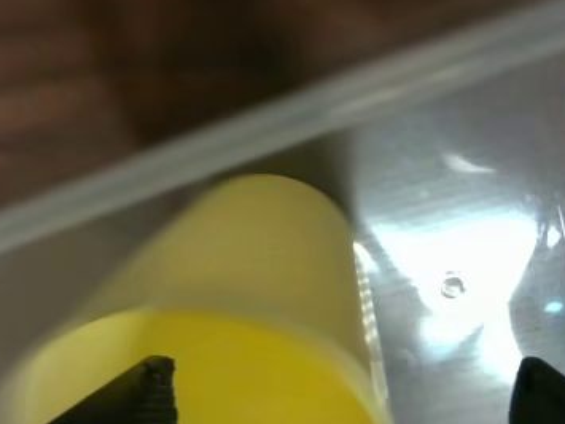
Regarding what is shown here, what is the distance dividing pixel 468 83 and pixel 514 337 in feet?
0.316

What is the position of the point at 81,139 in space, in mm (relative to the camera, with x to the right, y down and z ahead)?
(-66, -24, 179)

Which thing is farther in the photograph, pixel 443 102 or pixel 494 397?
pixel 494 397

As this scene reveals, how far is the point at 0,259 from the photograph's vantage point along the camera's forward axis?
0.674ft

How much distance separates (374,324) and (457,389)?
1.76 inches

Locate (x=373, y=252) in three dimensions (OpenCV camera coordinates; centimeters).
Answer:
(3.2, 1.4, 17.9)

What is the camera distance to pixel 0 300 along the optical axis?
21.4 cm

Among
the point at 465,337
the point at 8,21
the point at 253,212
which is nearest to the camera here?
the point at 253,212

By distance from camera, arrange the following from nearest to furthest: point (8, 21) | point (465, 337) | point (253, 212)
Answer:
1. point (253, 212)
2. point (8, 21)
3. point (465, 337)

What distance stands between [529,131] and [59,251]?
0.169 m

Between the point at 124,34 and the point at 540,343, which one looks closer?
the point at 124,34

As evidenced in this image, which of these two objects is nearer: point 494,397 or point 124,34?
point 124,34

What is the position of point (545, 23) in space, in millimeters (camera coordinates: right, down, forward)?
(76, -54, 141)

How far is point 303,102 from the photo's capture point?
6.37 inches

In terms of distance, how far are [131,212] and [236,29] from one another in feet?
0.245

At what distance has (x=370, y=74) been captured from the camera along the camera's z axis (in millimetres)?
155

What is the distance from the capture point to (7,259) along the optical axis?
0.671 feet

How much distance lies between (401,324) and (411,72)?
0.092 m

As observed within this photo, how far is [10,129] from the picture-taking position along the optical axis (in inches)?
7.16

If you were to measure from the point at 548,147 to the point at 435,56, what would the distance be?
4.6 cm

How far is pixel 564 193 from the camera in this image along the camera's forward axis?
0.160m

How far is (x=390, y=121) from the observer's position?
16.0cm

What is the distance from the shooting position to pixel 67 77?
171mm
